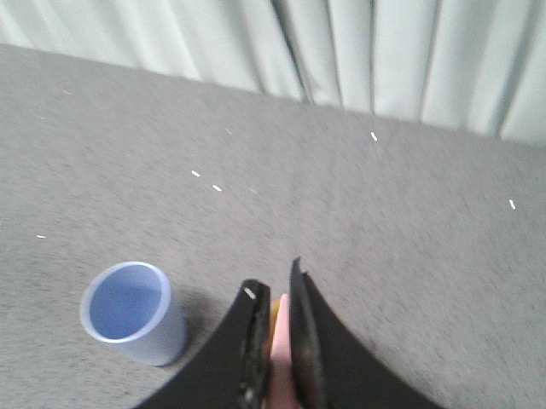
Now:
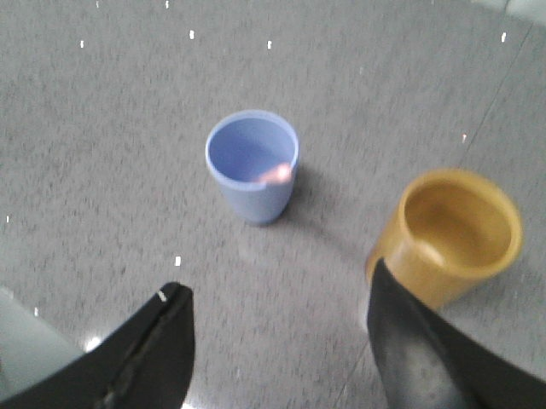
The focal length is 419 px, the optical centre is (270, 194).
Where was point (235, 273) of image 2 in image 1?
out of view
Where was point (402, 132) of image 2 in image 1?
[290, 247]
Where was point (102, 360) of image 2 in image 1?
on the gripper
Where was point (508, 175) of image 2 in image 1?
[387, 273]
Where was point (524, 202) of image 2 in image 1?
[403, 298]
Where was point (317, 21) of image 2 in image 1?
[213, 155]
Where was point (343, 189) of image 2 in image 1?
hidden
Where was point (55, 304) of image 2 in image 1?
out of view
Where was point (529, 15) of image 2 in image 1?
[394, 121]
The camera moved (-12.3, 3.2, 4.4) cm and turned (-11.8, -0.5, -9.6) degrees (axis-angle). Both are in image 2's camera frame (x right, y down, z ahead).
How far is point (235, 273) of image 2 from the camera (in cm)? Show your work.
Same point in image 1: out of view, so can't triangulate
Estimated depth ≈ 40.9 cm
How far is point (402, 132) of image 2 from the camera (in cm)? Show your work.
Same point in image 1: (290, 247)
Lens distortion: small
Without the rotation = (290, 247) rotated by (11.8, 0.5, 9.6) degrees = (292, 164)
Parallax in x = 292 - 402 = -110 px
Pixels from centre = 292 - 270 = 22 px
Depth = (focal length · move right - pixels from centre · move ahead) / parallax = (419 · (-12.3) - 22 · 4.4) / (-110) = (-5153.7 - 96.8) / (-110) = -5250.5 / (-110) = 47.7 cm
